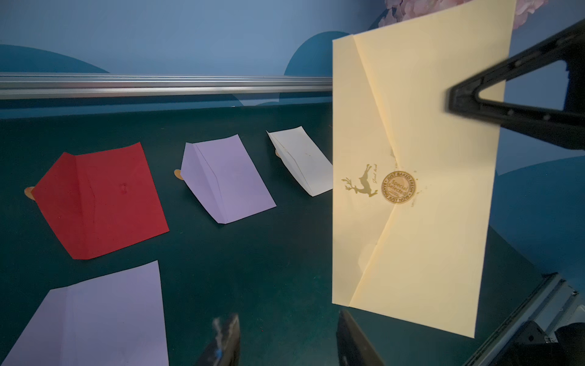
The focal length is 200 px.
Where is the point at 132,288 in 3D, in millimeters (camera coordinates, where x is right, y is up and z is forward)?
(-224, -118, 292)

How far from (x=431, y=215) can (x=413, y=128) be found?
6.1cm

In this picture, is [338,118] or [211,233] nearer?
[338,118]

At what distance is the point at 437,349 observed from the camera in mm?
344

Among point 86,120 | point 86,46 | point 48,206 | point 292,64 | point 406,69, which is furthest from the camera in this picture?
point 292,64

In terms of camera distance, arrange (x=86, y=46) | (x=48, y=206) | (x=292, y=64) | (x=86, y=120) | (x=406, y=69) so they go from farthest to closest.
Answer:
(x=292, y=64) > (x=86, y=120) > (x=86, y=46) > (x=48, y=206) > (x=406, y=69)

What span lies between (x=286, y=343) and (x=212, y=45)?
570 mm

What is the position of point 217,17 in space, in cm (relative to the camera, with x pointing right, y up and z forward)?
(-14.9, 35.7, 42.8)

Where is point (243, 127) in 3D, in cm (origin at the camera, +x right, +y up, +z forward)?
(-11.6, 17.6, 53.2)

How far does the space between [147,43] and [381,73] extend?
1.591 feet

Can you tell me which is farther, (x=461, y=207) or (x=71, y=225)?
(x=71, y=225)

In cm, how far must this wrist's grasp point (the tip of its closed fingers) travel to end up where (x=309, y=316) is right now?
26.5

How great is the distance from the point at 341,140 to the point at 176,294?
30.2 cm

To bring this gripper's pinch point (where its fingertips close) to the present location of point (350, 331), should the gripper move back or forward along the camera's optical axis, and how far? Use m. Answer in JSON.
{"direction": "back", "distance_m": 0.018}

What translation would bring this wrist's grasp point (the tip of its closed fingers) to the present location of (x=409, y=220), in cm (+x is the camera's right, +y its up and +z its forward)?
(9.4, 3.5, 6.4)

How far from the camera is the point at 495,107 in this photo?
124 millimetres

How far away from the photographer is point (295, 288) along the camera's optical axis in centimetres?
34.4

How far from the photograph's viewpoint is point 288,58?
554 mm

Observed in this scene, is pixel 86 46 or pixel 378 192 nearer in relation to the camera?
pixel 378 192

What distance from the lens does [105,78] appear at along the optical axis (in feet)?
1.333

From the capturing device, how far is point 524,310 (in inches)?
16.54

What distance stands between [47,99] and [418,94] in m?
0.621

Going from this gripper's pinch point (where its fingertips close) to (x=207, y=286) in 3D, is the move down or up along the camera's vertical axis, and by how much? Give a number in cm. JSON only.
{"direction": "down", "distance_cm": 7.4}

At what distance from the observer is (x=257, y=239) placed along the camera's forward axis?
1.232ft

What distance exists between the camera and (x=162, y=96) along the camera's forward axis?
1.579 feet

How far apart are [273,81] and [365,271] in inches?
21.10

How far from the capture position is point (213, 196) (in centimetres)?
39.7
